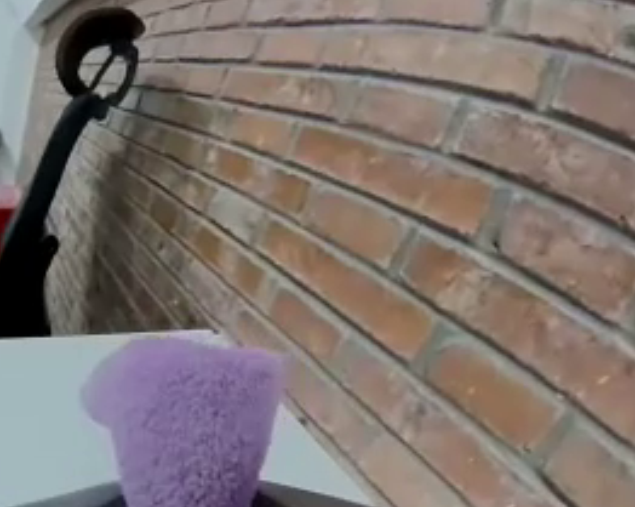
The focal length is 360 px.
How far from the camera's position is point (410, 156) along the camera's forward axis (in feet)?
1.158

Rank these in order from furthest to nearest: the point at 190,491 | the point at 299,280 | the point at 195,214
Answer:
the point at 195,214, the point at 299,280, the point at 190,491

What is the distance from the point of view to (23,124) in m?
2.077

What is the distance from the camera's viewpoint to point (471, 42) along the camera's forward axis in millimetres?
322

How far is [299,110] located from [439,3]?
190mm

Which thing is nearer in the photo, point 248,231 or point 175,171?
point 248,231

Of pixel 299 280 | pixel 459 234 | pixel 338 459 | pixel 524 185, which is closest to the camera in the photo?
pixel 524 185

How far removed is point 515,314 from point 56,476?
37.0cm

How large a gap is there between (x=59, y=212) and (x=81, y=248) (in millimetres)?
354

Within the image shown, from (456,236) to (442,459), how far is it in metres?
0.189

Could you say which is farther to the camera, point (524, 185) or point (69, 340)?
point (69, 340)

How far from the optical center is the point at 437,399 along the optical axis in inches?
12.32

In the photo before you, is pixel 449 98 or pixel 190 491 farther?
pixel 449 98

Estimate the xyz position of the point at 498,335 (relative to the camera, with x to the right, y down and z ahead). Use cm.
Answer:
(14.5, 6.1, 29.2)

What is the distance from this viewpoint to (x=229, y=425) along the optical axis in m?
0.069

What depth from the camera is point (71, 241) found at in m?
1.000

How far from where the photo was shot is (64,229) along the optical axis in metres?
1.064

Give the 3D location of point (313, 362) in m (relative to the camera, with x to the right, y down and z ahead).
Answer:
(-0.001, 0.118, 0.395)

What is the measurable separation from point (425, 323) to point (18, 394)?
0.369m

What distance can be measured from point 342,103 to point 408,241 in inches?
6.62

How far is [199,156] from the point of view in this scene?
562mm

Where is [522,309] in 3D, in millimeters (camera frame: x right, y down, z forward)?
(159, 39, 284)

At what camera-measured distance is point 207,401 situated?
0.229ft
